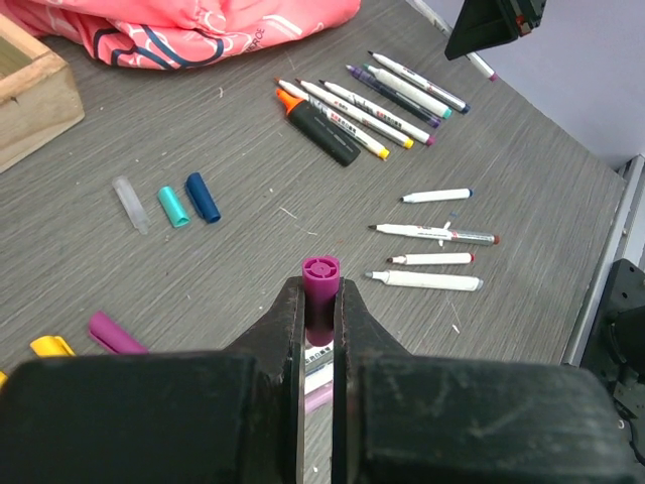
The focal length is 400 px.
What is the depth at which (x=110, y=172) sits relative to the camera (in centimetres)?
29.8

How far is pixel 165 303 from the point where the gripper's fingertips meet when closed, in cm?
16.1

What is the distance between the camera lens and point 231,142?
34.4 centimetres

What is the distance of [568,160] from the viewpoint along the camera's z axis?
48.8cm

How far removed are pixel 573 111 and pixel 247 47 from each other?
0.461 metres

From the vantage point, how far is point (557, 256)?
15.99 inches

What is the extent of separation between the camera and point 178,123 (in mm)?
336

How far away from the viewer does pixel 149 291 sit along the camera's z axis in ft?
0.883

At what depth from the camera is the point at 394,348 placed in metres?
0.086

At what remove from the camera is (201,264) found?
0.288 m

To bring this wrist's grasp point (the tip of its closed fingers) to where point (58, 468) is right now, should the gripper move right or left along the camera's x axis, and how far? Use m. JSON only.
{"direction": "left", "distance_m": 0.017}

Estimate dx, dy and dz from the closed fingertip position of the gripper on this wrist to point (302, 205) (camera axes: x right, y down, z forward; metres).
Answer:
(-0.015, -0.050, 0.188)

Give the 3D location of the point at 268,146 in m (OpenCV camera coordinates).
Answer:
(-0.049, -0.087, 0.355)

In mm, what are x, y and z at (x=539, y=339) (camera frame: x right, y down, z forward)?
(195, 86, 353)

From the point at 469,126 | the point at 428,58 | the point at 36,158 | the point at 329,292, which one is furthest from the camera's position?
the point at 428,58

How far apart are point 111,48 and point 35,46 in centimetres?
6.6

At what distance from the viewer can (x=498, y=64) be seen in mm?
551

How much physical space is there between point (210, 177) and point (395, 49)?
0.300 m

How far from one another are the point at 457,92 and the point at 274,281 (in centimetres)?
34.2

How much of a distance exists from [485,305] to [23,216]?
366 mm

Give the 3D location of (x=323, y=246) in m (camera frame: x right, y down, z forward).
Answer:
(0.000, 0.002, 0.326)

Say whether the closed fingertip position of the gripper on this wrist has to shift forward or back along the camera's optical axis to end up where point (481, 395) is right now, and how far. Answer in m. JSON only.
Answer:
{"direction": "back", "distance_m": 0.117}

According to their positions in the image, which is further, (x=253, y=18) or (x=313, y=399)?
(x=253, y=18)

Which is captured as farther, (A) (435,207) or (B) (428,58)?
(B) (428,58)

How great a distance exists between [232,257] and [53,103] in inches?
6.51

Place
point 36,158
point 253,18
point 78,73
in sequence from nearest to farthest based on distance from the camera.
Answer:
1. point 36,158
2. point 78,73
3. point 253,18

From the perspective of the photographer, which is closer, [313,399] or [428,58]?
[313,399]
